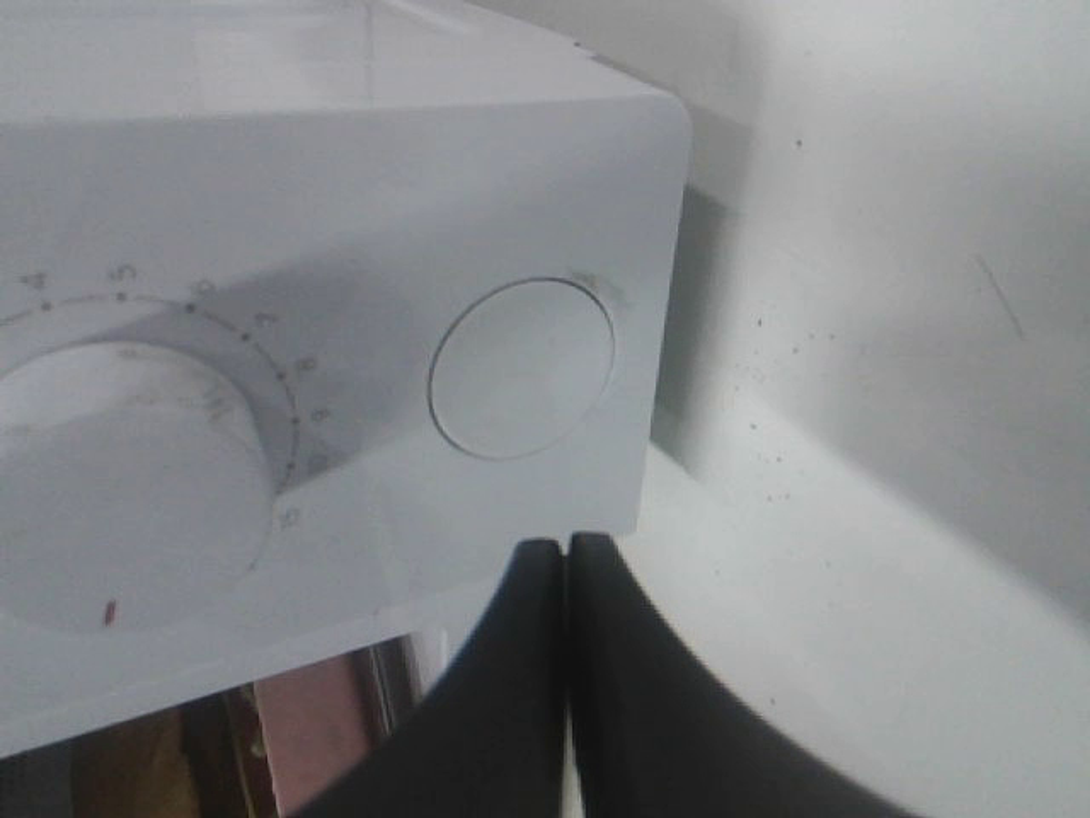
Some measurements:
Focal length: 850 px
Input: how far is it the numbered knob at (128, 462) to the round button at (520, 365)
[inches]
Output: 2.5in.
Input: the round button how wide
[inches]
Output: 1.4in.
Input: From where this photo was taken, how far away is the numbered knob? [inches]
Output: 4.1in.
